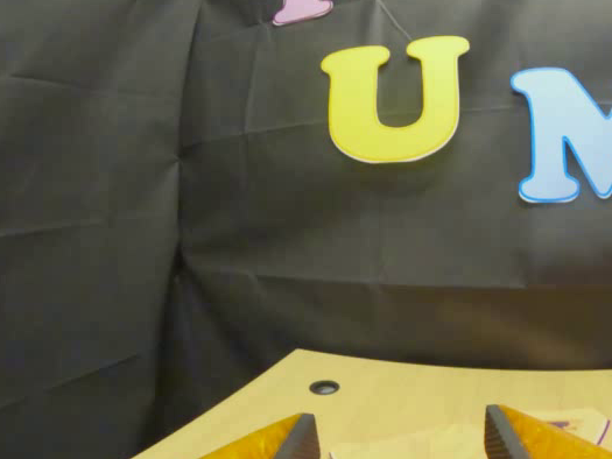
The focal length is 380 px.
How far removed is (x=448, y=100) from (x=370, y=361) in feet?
2.15

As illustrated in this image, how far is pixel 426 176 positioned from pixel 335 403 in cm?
52.2

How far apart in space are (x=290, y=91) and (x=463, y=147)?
44.1cm

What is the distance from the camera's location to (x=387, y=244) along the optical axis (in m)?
0.74

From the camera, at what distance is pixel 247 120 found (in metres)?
0.91

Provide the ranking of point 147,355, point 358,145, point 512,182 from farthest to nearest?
point 147,355, point 358,145, point 512,182

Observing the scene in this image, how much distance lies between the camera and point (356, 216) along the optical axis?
2.541 ft

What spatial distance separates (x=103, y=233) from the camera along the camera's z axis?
0.85 meters

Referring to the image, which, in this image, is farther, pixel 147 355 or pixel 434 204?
pixel 147 355

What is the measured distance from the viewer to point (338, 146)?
31.14 inches

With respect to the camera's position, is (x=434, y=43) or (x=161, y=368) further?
(x=161, y=368)

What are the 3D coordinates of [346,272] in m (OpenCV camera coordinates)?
(0.086, 0.103, 0.787)

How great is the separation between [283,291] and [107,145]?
0.63m

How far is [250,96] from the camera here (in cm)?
91.0

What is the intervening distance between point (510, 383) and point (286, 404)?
1.385 ft

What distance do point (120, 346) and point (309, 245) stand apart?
0.59 meters

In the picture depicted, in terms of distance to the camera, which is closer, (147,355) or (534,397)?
(534,397)

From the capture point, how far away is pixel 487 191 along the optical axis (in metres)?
0.65

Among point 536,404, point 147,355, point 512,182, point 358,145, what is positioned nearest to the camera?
point 536,404

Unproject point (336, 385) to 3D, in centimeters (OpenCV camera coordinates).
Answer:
(4.6, 34.1, 66.6)

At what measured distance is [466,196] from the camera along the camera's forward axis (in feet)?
2.19

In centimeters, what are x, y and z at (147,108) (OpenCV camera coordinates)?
(-47.2, -38.4, 95.2)

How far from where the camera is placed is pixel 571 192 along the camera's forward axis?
0.57m
